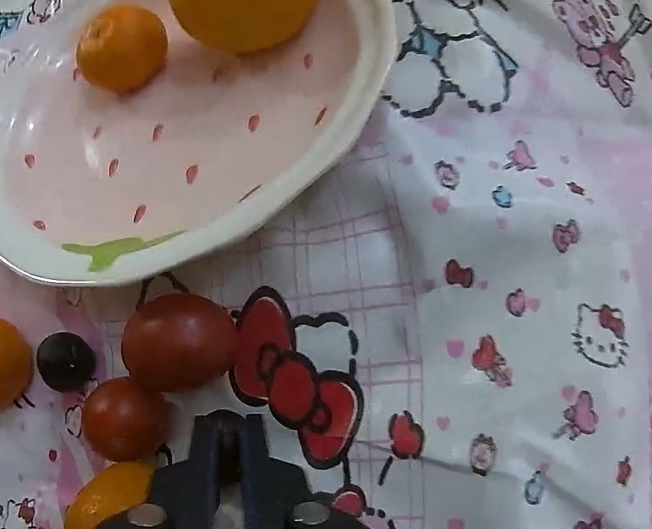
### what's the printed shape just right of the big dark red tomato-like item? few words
a red cartoon bow

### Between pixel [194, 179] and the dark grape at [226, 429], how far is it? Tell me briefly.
Best guess: 97 millimetres.

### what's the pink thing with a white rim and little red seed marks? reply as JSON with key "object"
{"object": "plate"}

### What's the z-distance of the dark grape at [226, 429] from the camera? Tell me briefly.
106 millimetres.

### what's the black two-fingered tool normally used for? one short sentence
It's used to grip and pick up objects.

